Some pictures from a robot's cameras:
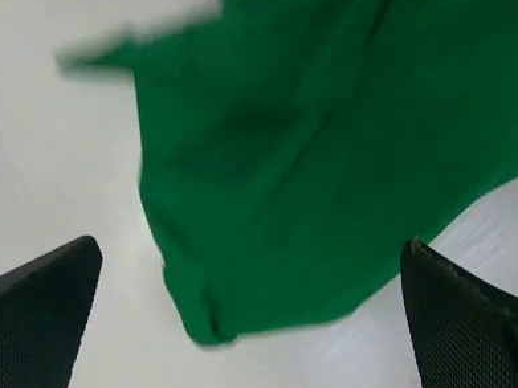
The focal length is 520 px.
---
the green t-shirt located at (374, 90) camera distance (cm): 27.1
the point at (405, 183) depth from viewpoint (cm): 27.8
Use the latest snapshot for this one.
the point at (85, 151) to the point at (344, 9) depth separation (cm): 3.9
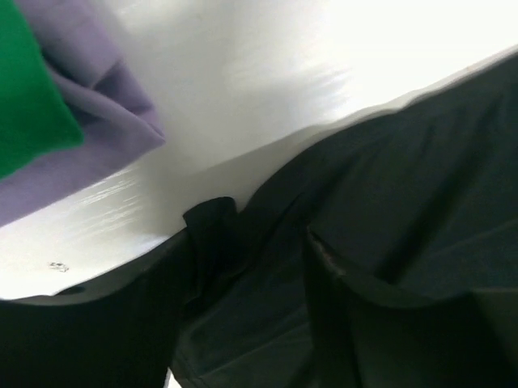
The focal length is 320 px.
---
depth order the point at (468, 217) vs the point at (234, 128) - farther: point at (468, 217)
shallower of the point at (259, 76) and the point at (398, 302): point at (398, 302)
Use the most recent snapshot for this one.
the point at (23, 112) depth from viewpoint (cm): 6.9
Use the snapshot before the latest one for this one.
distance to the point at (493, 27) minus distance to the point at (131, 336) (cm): -7.2
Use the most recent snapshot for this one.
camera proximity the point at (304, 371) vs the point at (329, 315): point at (329, 315)
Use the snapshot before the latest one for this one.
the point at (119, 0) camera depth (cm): 27.7
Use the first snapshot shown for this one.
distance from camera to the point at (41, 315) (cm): 11.3
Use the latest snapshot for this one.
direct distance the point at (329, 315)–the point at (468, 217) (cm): 14.4
